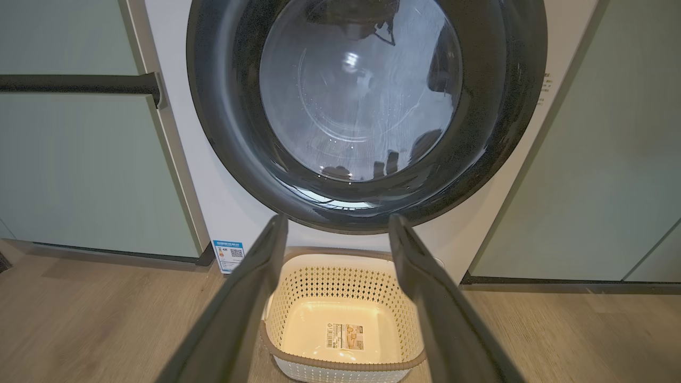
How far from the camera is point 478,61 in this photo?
32.5 centimetres

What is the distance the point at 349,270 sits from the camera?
58.5 cm

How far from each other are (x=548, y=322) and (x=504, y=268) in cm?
19.0

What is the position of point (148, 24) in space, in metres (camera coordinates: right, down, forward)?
(-0.269, -0.228, 0.353)

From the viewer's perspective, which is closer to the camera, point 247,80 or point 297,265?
point 247,80

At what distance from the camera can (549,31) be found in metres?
0.318

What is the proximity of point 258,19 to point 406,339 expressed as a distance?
0.598 m

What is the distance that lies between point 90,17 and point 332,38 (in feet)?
1.095

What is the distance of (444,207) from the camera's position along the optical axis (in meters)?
0.438

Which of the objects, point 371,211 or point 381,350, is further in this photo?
point 381,350

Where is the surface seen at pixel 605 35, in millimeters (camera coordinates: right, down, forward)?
(346, -196, 316)

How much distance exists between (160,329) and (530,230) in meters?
0.818

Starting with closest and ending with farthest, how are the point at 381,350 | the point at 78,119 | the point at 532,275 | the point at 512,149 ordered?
1. the point at 512,149
2. the point at 78,119
3. the point at 381,350
4. the point at 532,275

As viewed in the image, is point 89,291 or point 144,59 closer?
point 144,59

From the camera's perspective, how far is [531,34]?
293mm

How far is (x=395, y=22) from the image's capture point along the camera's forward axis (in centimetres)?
33.9

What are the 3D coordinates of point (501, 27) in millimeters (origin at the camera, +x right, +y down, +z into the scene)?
(190, -186, 297)

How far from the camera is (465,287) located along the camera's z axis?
2.194 ft

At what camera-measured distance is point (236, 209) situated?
52.1cm

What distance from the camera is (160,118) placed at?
424mm

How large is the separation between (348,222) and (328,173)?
0.096 metres

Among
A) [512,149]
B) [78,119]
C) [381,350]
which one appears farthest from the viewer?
[381,350]

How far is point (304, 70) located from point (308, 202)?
0.220m
